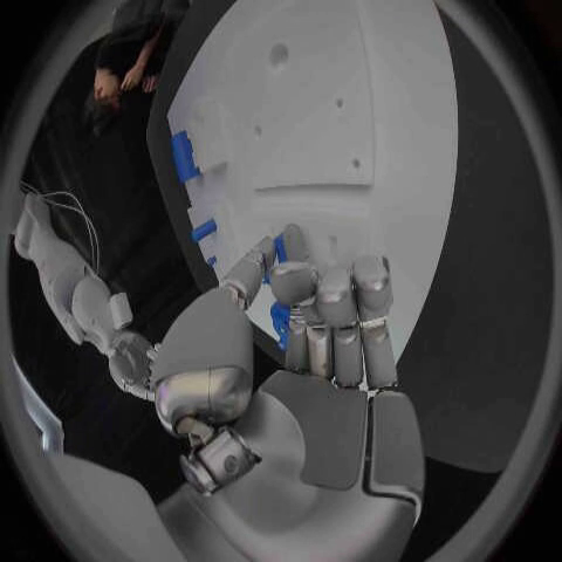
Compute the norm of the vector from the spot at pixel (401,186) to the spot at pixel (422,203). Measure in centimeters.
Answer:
1.6 cm
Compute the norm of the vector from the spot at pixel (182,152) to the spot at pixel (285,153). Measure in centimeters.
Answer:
15.4 cm
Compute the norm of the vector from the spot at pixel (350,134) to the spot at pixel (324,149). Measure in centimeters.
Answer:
2.0 cm
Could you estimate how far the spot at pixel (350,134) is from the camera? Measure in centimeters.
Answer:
Roughly 7.8 cm from the viewpoint.
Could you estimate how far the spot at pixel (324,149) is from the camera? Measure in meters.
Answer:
I'd say 0.092 m.
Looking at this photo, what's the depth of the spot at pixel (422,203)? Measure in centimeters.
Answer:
About 7.5 cm from the camera.
